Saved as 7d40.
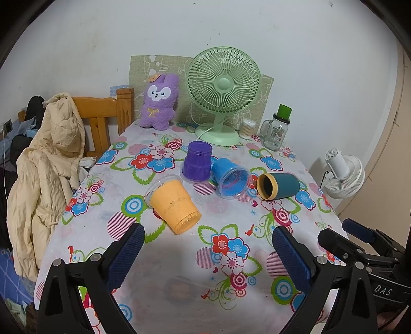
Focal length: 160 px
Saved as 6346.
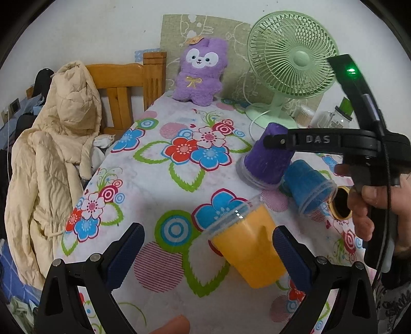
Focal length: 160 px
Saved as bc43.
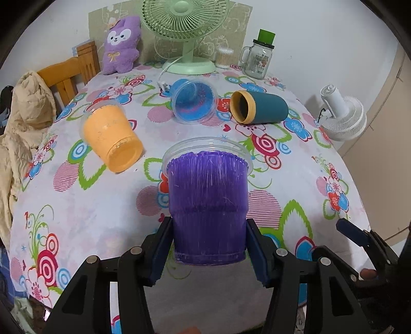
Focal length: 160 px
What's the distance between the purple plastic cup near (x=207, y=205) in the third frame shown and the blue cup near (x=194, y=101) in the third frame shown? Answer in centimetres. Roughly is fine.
That's roughly 25 cm.
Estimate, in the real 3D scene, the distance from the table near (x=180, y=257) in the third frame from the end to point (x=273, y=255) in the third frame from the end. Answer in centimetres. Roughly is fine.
Around 17 cm.
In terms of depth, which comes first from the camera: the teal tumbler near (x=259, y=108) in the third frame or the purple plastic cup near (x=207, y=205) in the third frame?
The purple plastic cup is closer.
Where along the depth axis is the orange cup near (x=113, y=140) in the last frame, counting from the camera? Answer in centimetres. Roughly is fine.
15 cm or so.
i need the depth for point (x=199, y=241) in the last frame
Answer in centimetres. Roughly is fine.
It's 9 cm away.
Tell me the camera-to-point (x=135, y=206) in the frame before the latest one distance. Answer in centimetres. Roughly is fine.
About 19 cm from the camera.
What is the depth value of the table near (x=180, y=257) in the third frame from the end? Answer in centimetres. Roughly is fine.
I'd estimate 23 cm.
